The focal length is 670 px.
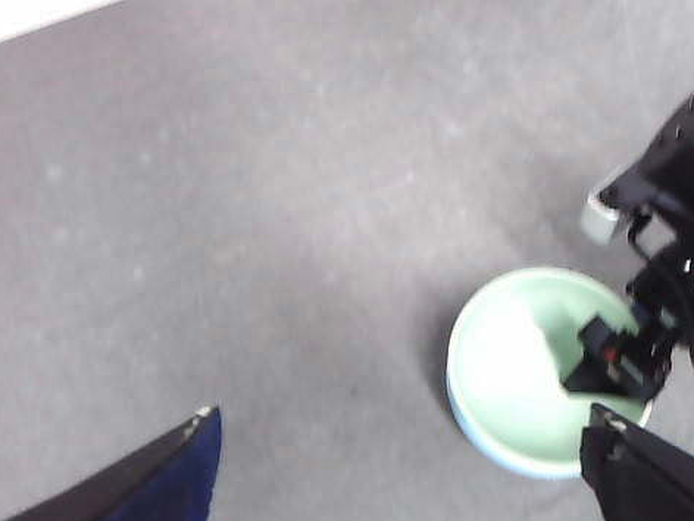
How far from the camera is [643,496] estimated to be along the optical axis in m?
0.10

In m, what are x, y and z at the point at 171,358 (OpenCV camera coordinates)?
(-0.139, 0.078, 0.541)

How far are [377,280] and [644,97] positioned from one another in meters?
0.35

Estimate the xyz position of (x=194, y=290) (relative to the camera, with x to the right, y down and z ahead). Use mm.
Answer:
(-127, 26, 574)

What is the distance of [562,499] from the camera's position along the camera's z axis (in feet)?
1.52

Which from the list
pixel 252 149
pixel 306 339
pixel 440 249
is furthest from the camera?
pixel 252 149

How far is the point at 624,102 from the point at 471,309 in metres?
0.33

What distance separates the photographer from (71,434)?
51.0cm

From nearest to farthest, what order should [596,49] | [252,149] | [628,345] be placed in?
1. [628,345]
2. [252,149]
3. [596,49]

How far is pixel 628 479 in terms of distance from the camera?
0.343ft

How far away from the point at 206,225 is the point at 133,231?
6.3 centimetres

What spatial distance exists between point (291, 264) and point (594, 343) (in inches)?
10.26

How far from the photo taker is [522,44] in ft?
2.38

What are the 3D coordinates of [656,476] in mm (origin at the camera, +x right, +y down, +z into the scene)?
(46, 32, 96)

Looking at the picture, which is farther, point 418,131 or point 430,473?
point 418,131

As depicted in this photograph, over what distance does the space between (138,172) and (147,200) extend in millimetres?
35

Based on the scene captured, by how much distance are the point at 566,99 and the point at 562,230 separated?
166 millimetres

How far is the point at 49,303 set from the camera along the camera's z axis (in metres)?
0.57

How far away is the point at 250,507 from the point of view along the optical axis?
474 mm

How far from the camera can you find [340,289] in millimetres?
568

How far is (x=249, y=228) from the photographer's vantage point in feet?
1.99

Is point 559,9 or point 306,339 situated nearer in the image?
point 306,339

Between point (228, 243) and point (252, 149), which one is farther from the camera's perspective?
point (252, 149)
